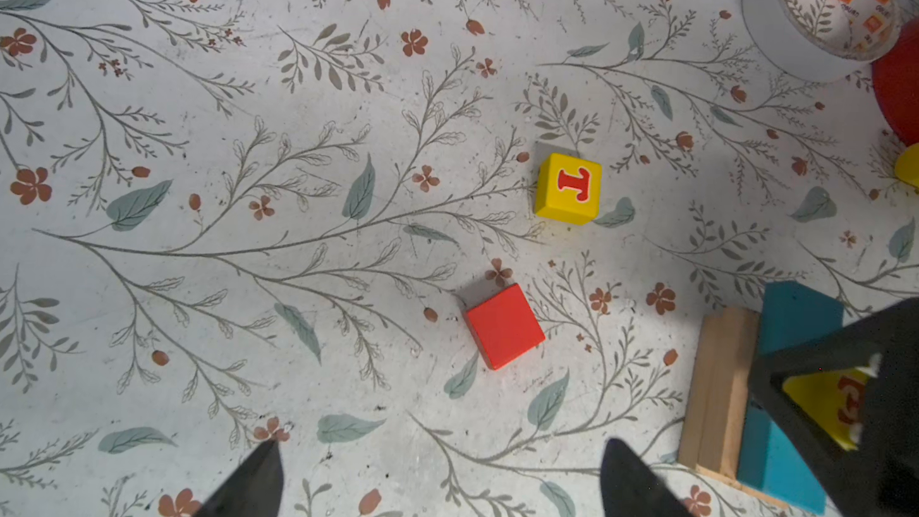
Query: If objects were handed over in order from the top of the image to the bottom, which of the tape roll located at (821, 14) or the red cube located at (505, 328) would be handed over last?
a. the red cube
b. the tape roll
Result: a
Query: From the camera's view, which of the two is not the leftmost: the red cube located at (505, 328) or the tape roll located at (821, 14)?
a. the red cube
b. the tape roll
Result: b
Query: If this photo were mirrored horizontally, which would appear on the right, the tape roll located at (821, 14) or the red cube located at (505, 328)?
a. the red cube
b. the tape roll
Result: a
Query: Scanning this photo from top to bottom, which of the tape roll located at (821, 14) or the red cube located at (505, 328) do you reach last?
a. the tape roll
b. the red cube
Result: b
